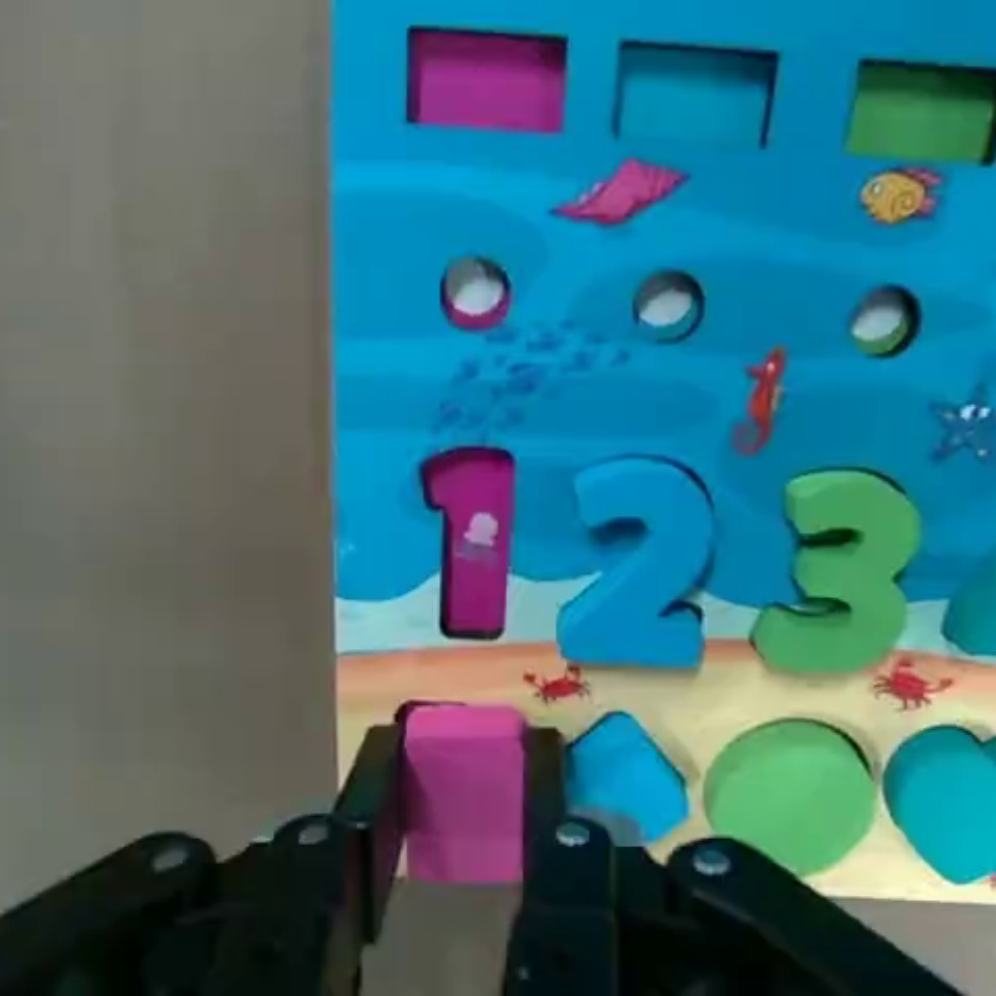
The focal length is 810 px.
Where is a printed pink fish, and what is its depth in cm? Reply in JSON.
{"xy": [638, 185], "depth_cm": 12.9}
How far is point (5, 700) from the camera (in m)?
0.168
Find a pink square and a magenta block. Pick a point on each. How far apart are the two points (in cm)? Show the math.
Pink square: pixel (472, 77), depth ≈ 12.4 cm
Magenta block: pixel (461, 748), depth ≈ 14.2 cm
Gap across the image ≈ 10.9 cm
Depth gap = 14.2 - 12.4 = 1.8 cm
Total distance = √(gap across the image² + depth gap²) = √(10.9² + 1.8²) = 11.0 cm
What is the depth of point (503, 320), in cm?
13.6
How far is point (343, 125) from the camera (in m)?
0.126
